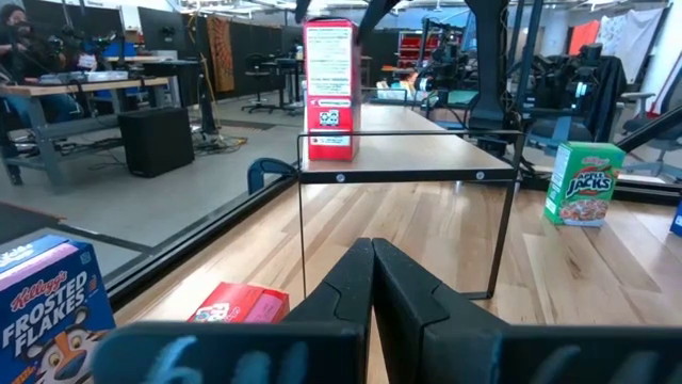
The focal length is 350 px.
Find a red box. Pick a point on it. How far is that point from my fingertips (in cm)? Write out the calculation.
Where the fingertips would meet: pixel (375, 255), depth ≈ 11.0 cm
Red box: pixel (240, 303), depth ≈ 17.6 cm
Forward = object depth − fingertip depth = 17.6 − 11.0 = 6.6 cm
Right of the fingertips ≈ -6.3 cm
Down from the fingertips ≈ 3.6 cm
Straight-line distance = √(forward² + right² + down²) = √(6.6² + (-6.3)² + 3.6²) = 9.8 cm
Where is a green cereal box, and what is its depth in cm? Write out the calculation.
Position in the image: (588, 164)
Edge pixels: (574, 224), (593, 143)
Span in pixels = √((593 − 574)² + (224 − 143)²) = 83 px
Physical span ≈ 12.6 cm
Depth = focal length × physical span / span in pixels = 350 × 12.6 / 83 = 53.1 cm
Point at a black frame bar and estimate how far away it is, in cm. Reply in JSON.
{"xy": [505, 175], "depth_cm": 31.6}
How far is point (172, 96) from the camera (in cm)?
428.3
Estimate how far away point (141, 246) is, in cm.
218.6
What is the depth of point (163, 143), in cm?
336.5
